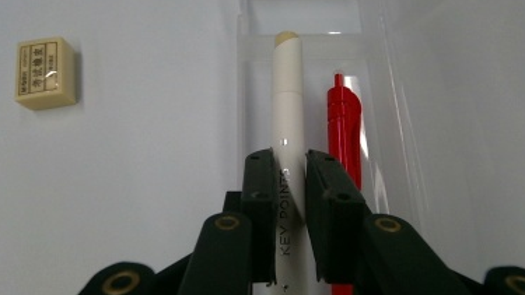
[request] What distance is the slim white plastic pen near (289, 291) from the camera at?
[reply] 8.4cm.
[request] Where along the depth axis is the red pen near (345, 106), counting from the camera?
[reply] 14.5cm.
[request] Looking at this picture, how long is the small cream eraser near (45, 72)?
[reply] 3.4cm.
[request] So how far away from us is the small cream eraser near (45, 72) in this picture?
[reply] 14.7cm.
